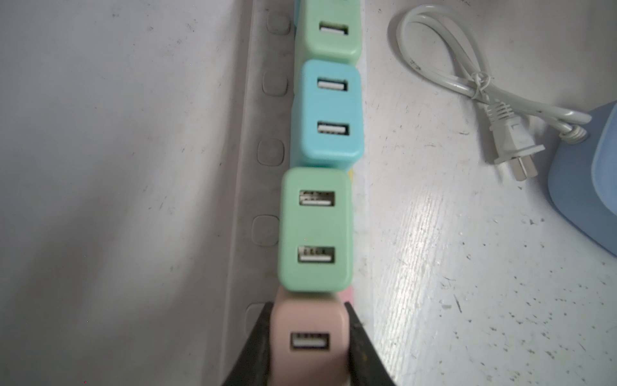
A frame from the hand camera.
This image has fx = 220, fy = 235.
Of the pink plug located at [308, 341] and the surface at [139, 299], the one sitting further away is the surface at [139, 299].
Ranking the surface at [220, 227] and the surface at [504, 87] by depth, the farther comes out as the surface at [504, 87].
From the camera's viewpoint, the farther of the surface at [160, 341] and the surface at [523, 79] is the surface at [523, 79].
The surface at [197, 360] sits 129 millimeters from the camera.
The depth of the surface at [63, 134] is 146 millimeters.
